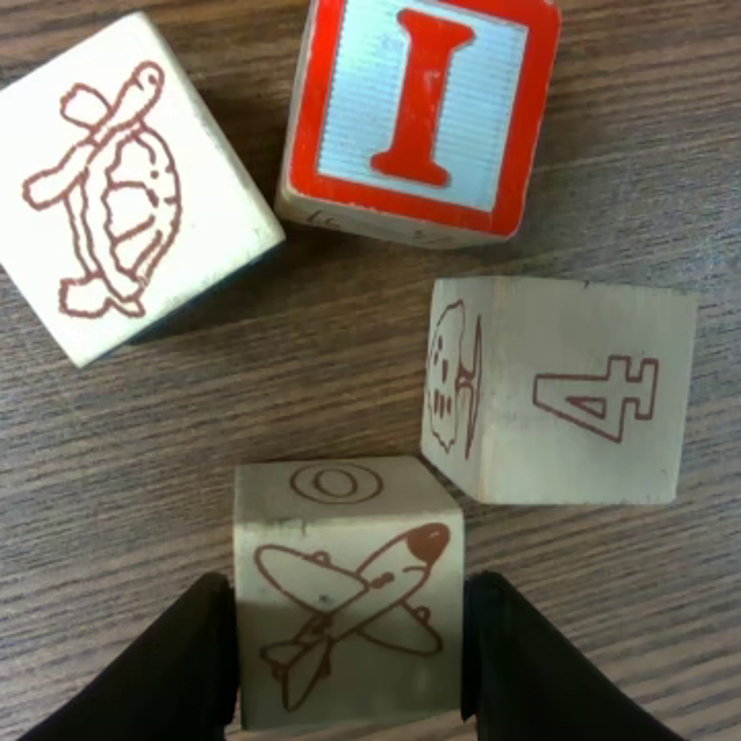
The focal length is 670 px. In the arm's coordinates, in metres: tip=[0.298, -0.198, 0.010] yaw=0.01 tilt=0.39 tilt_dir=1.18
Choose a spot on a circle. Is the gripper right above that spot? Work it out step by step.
Circle: pixel (330, 482)
Going straight down, the gripper lands at: (352, 608)
Gap right in the picture ≈ -0.002 m
Gap up in the picture ≈ 0.016 m
Picture right, in the arm's axes = (cos(yaw), sin(yaw)) = (cos(0.01), sin(0.01)) = (1.000, 0.010)
Picture up, in the arm's axes = (-sin(yaw), cos(yaw)) = (-0.010, 1.000)
Move = gap right × picture right + gap up × picture up = -0.002 × (1.000, 0.010) + 0.016 × (-0.010, 1.000) = (-0.002, 0.016) m
Goal = tip + move = (0.298, -0.198) + (-0.002, 0.016) = (0.296, -0.182) m
Distance to move = √((-0.002)² + 0.016²) = 0.016 m
Lined up (within 0.02 m)? 0.016 < 0.02, so yes
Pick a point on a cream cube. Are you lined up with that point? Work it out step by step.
Cream cube: pixel (558, 353)
Going straight down, the gripper lands at: (352, 608)
Gap right in the picture ≈ 0.025 m
Gap up in the picture ≈ 0.037 m
Picture right, in the arm's axes = (cos(yaw), sin(yaw)) = (cos(0.01), sin(0.01)) = (1.000, 0.010)
Picture up, in the arm's axes = (-sin(yaw), cos(yaw)) = (-0.010, 1.000)
Move = gap right × picture right + gap up × picture up = 0.025 × (1.000, 0.010) + 0.037 × (-0.010, 1.000) = (0.025, 0.037) m
Goal = tip + move = (0.298, -0.198) + (0.025, 0.037) = (0.323, -0.161) m
Distance to move = √(0.025² + 0.037²) = 0.045 m
Lined up (within 0.02 m)? 0.045 ≥ 0.02, so no
